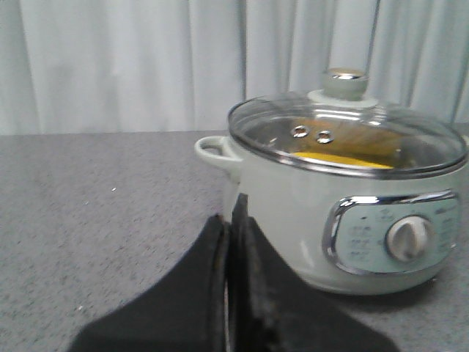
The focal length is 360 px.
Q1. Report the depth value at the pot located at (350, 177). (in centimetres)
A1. Around 27.9 centimetres.

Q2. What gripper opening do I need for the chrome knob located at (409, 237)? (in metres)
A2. Around 0.034 metres.

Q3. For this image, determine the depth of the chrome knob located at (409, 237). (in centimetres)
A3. Around 28.3 centimetres.

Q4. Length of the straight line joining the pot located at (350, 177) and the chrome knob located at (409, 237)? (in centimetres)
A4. Around 6.6 centimetres.

